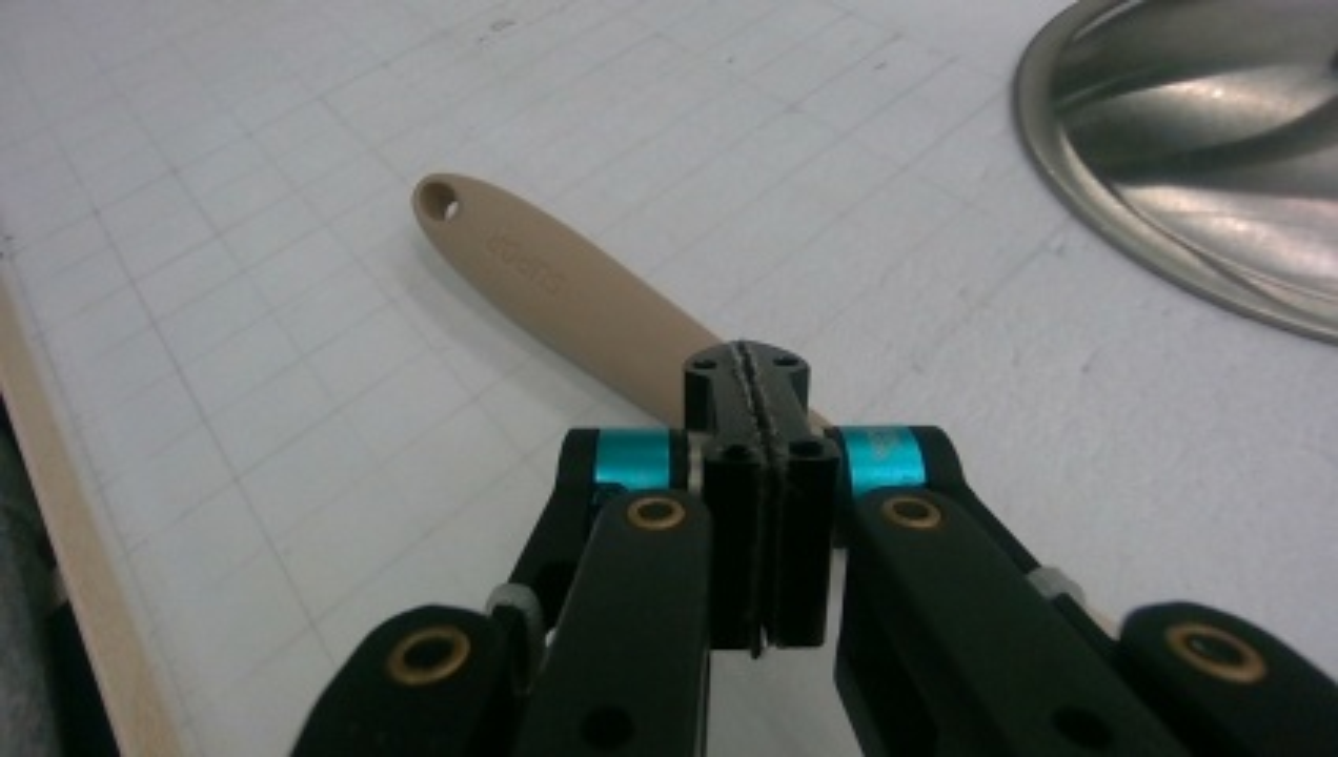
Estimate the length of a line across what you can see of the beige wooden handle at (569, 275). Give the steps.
True span ≈ 2.3 cm
Edge pixels: (530, 332), (592, 244)
Span in pixels = √((592 − 530)² + (332 − 244)²) = 108 px
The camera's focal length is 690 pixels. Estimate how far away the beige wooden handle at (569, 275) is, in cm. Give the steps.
Depth = focal length × true span / span in pixels = 690 × 2.3 / 108 = 14.7 cm
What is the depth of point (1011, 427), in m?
0.132
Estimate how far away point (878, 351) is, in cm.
14.5
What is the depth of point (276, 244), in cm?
18.3
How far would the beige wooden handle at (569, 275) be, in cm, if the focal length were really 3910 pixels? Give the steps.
Depth = focal length × true span / span in pixels = 3910 × 2.3 / 108 = 83.3 cm
